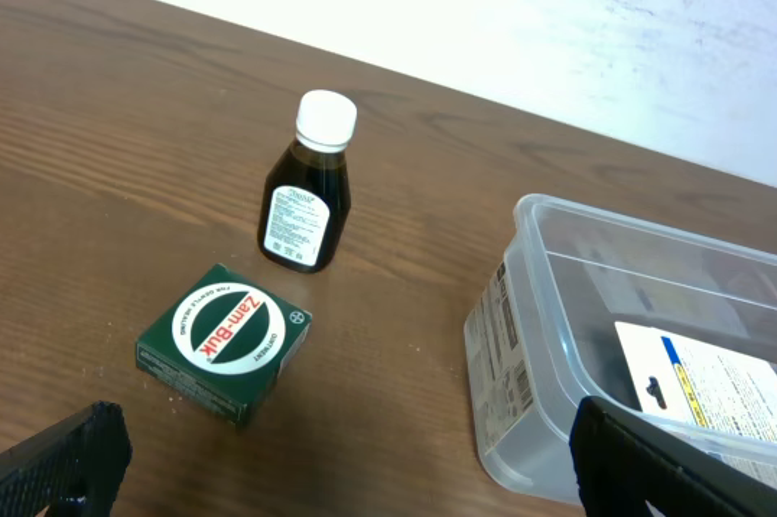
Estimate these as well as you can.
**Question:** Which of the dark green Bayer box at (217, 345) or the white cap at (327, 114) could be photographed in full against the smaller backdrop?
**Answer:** The white cap

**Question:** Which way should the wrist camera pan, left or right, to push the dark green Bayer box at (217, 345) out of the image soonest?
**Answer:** Right

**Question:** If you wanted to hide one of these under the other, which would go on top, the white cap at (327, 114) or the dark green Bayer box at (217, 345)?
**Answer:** The dark green Bayer box

